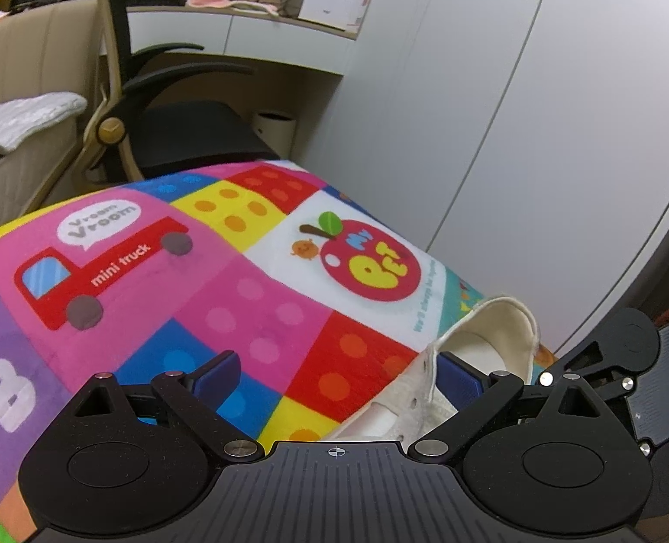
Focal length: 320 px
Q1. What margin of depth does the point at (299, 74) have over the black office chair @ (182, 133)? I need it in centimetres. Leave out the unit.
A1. 63.5

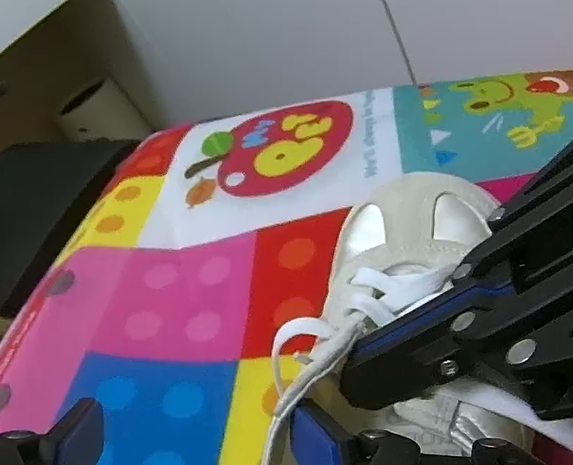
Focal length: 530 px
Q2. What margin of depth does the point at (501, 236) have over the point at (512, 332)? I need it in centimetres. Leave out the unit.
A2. 3.3

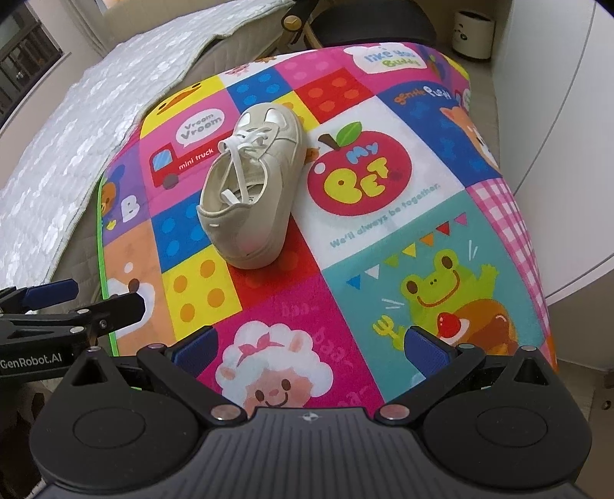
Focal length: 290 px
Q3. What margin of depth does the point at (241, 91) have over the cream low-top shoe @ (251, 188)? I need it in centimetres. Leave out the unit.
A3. 14.8

